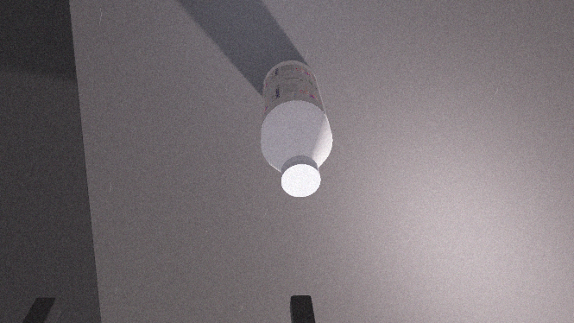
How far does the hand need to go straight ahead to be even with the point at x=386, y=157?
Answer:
Around 359mm to go.
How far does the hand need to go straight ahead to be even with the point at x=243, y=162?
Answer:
Around 367mm to go.
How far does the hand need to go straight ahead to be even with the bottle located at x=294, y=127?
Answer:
Around 207mm to go.
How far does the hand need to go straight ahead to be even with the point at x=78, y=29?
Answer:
Around 376mm to go.
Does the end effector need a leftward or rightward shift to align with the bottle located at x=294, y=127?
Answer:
Going by the photo, right.
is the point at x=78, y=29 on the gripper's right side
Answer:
No.
